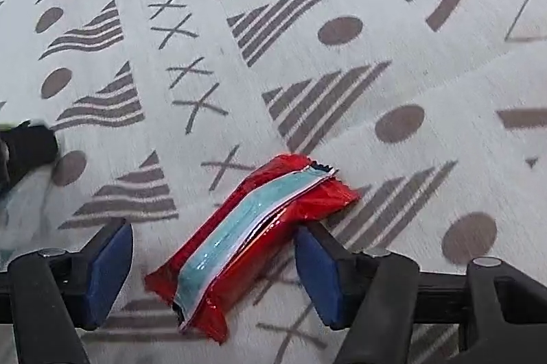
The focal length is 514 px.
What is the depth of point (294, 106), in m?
0.183
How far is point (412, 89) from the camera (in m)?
0.168
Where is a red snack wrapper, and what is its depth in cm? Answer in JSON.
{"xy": [252, 248], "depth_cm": 14.0}
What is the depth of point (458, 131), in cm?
15.3
